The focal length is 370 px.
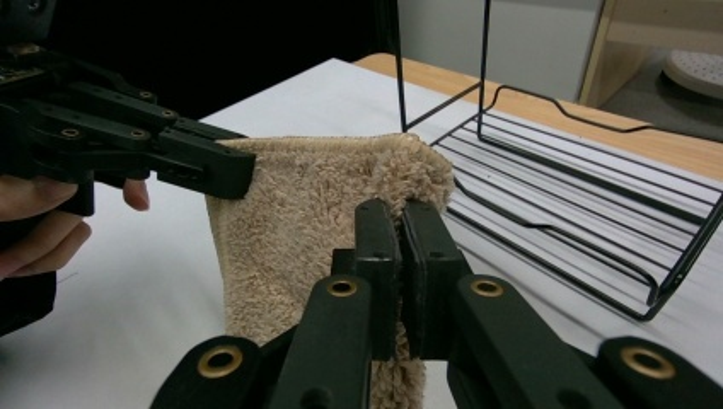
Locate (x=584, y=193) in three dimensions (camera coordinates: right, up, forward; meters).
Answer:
(0.187, 0.009, 0.309)

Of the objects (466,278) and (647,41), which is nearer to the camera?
(466,278)

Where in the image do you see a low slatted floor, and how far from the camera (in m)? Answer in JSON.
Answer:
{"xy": [578, 205], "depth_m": 0.300}

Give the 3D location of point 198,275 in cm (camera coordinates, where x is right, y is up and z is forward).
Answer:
(-13.2, -5.8, 30.2)

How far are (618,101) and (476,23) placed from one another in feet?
2.15

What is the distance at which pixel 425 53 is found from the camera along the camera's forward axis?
174.1 cm

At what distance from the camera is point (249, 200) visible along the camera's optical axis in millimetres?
168

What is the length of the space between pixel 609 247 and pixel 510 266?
0.239 ft

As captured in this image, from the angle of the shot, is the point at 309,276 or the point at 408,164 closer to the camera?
the point at 408,164

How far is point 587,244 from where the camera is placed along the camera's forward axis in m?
0.27

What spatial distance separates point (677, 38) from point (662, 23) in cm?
6.2

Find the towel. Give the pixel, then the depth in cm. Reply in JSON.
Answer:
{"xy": [307, 222], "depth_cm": 14.2}

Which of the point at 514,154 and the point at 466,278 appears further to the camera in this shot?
the point at 514,154

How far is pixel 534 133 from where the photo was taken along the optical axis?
15.01 inches

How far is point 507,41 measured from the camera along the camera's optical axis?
1417mm

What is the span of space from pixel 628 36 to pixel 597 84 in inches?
8.37

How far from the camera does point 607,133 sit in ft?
1.29

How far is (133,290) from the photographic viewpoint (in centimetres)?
29.9

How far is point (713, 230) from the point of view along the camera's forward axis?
0.705 ft
